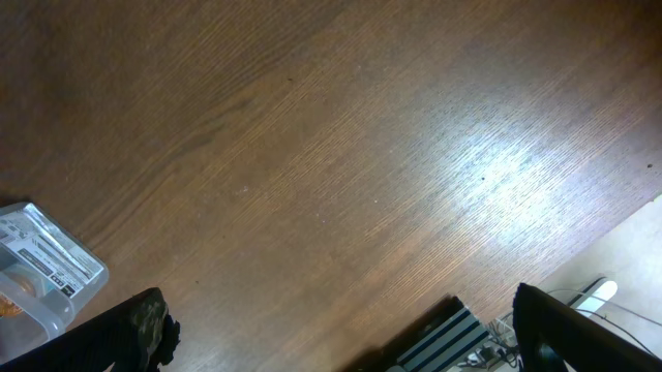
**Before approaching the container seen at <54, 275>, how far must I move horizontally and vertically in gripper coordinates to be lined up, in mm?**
In the gripper's frame, pointing the fingers straight at the container seen at <54, 275> calls for a shift of 239mm to the left and 121mm down.

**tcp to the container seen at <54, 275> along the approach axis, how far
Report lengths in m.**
About 0.157m along the axis.

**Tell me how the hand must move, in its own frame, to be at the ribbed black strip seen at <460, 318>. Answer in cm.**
It's 15.4cm to the right, 23.5cm down and 22.1cm forward in the gripper's frame.

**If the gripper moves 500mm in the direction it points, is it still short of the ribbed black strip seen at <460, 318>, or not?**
no

